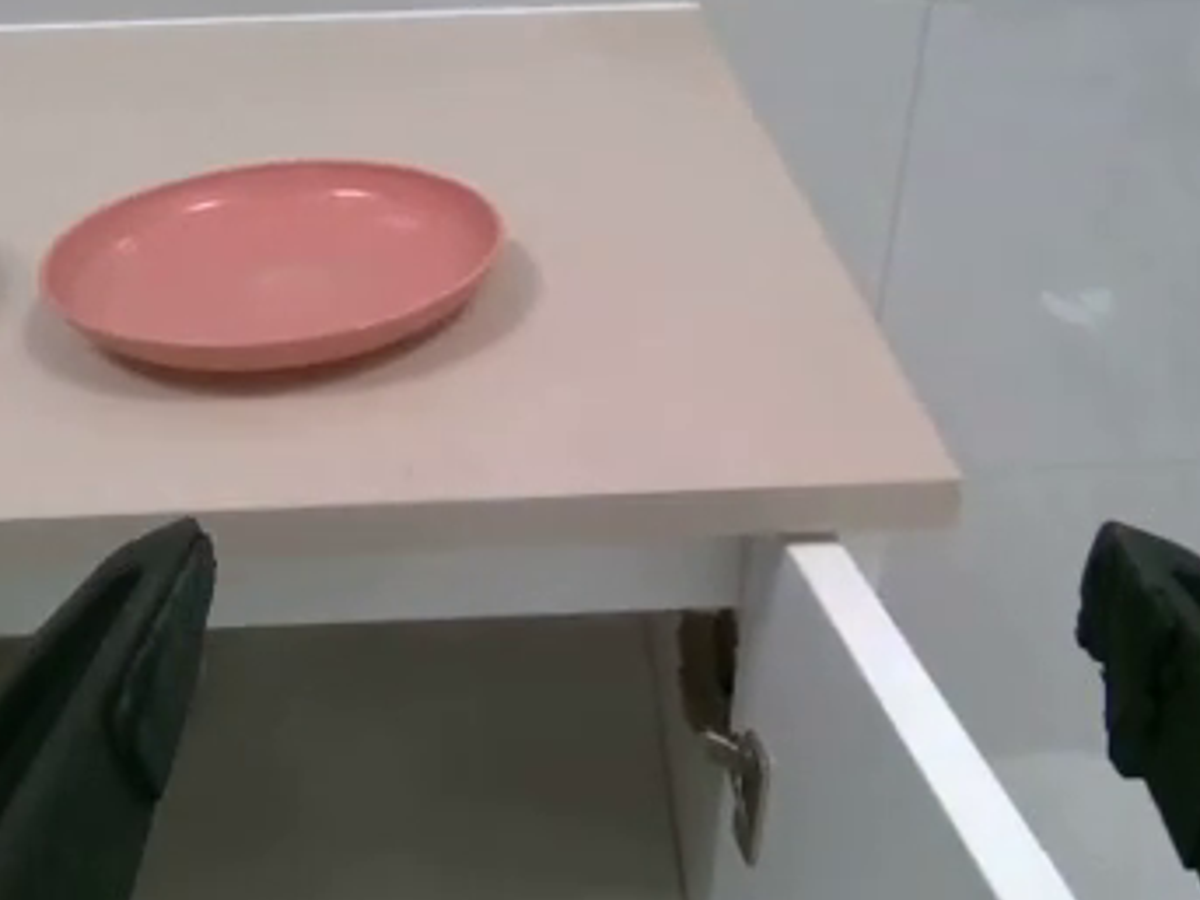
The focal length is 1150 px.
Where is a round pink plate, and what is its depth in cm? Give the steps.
Position in the image: (267, 267)
Edges: (43, 266), (488, 266)
Apparent span = 488 - 43 = 445 px
Physical span ≈ 16.4 cm
Distance = focal length × physical span / apparent span = 1150 × 16.4 / 445 = 42.4 cm
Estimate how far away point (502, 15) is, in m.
0.766
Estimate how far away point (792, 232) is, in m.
0.468
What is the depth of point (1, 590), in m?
0.344
